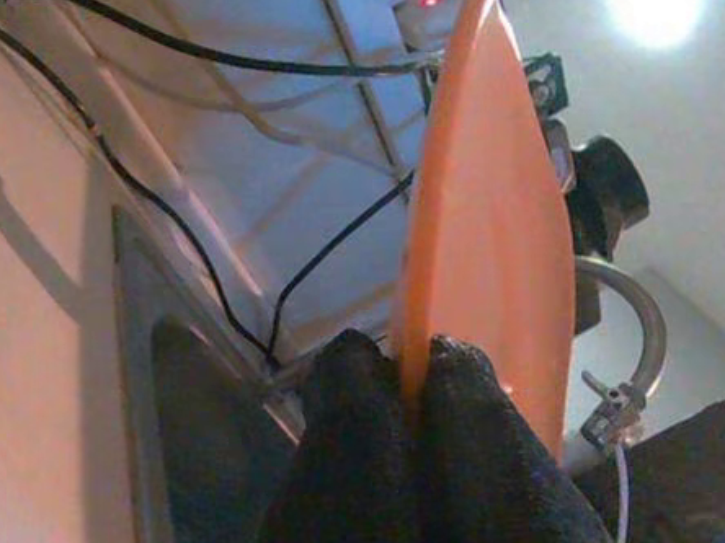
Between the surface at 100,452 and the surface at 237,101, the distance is 12.3 inches.
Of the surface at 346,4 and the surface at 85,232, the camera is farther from the surface at 346,4.
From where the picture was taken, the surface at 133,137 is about 19.5 inches away.
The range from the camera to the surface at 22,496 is 7.9 inches.
